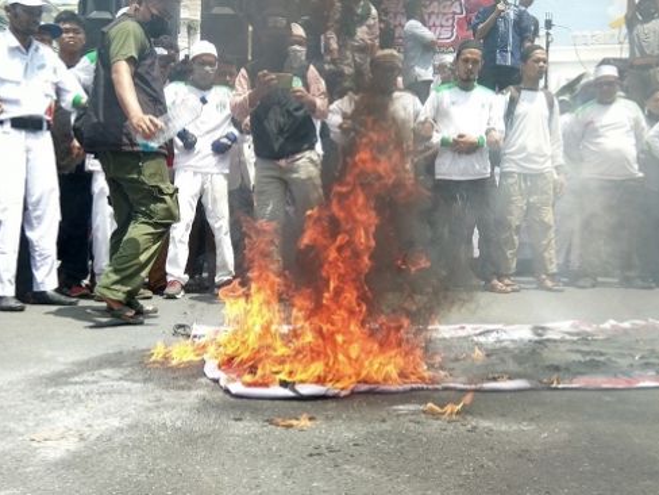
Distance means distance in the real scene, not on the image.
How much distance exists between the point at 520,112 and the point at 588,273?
5.86 ft

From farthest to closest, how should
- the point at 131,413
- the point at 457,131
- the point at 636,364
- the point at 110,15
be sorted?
the point at 110,15 → the point at 457,131 → the point at 636,364 → the point at 131,413

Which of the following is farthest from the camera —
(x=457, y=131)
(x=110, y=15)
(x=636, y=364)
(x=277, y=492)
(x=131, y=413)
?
(x=110, y=15)

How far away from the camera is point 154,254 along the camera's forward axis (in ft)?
21.4

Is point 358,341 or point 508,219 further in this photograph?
point 508,219

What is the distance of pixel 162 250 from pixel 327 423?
15.5 feet

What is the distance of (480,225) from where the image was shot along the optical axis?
9403 mm

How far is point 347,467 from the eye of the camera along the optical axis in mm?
3496

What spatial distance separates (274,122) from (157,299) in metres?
1.80

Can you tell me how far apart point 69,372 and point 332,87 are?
9.69ft

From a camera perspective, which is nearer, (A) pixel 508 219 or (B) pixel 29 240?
(B) pixel 29 240

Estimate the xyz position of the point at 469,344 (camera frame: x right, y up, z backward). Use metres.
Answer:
(0.85, -0.59, -5.90)

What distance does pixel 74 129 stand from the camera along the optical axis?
7907 millimetres

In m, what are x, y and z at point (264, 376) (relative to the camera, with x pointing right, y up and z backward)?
(-0.32, -0.62, -4.72)

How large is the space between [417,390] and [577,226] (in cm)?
598

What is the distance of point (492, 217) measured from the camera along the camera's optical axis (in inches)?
371

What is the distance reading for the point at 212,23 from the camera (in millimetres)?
7037

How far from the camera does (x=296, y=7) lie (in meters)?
6.31

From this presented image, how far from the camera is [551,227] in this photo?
31.5 ft

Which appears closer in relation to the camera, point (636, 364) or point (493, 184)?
point (636, 364)

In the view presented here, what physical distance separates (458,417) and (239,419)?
936 mm

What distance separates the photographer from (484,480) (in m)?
3.36

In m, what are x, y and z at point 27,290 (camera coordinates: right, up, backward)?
(-2.42, -0.34, -7.81)
